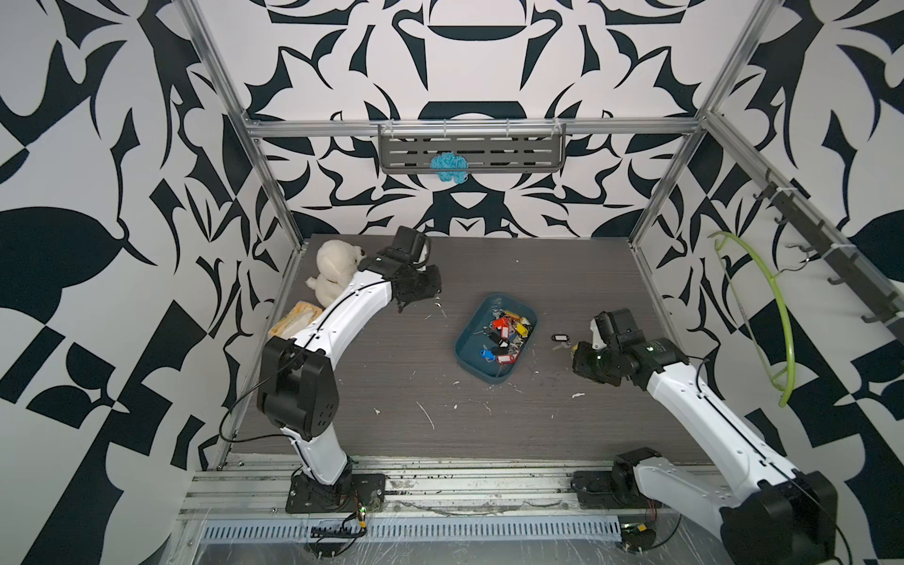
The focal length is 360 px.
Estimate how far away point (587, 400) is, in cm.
88.3
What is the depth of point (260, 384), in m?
0.48
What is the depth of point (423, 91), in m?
0.88
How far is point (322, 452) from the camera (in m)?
0.57
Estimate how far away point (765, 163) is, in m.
0.76
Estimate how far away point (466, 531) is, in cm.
71.6
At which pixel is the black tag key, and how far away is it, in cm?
(563, 340), 98.5 cm
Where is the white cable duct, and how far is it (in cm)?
(292, 530), 71.4 cm
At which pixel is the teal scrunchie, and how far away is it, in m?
(449, 166), 0.923 m
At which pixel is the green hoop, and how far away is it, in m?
(786, 397), 0.657 m
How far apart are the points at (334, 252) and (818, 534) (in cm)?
94.6
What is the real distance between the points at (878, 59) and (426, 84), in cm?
81.2
